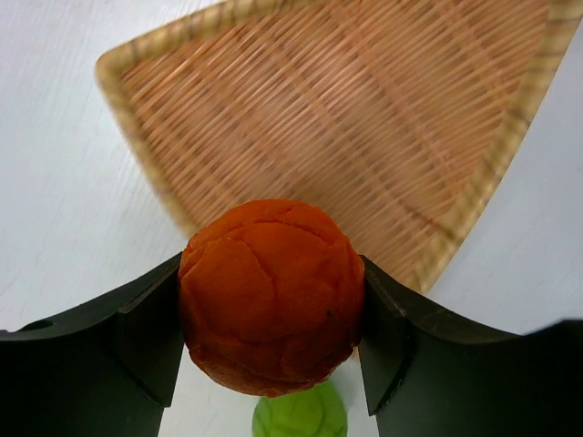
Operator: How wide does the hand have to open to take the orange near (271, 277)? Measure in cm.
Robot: 5.8 centimetres.
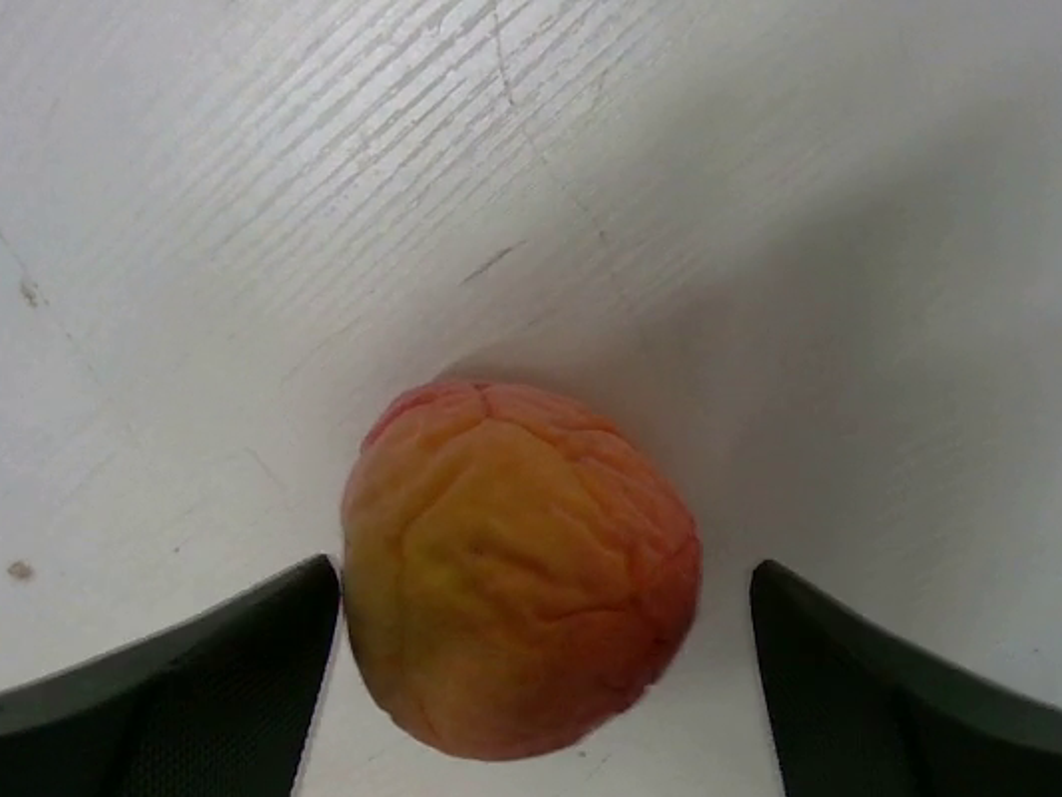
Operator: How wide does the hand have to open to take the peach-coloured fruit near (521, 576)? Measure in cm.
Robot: 6.1 centimetres.
